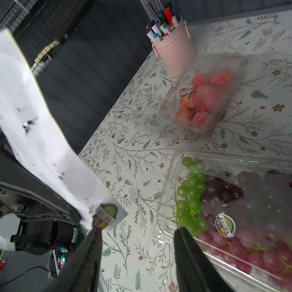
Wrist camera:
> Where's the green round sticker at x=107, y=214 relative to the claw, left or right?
My answer: left.
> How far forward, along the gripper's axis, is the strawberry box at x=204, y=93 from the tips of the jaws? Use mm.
Something like 273 mm.
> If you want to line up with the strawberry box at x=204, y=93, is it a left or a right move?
Right, I think.
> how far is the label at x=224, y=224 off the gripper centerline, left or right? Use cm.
It comes to 9.7 cm right.
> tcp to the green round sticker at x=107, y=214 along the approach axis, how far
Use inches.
Around 0.5 in forward.
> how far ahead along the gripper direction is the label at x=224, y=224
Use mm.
Around 69 mm forward.
